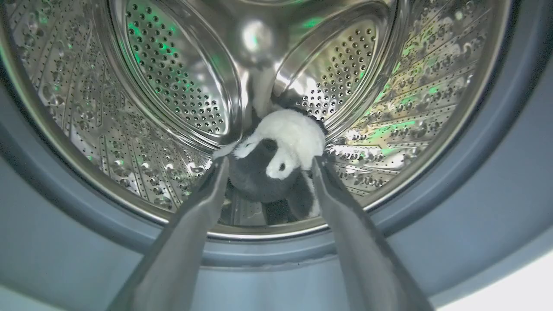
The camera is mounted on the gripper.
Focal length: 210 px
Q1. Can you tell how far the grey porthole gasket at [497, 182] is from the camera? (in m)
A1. 0.121 meters

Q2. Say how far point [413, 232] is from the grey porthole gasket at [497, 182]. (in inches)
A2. 2.5 inches

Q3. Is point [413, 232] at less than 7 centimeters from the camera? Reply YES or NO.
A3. NO

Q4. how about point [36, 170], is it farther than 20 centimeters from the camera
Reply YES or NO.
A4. NO

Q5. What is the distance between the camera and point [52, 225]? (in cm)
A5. 12.2 centimeters

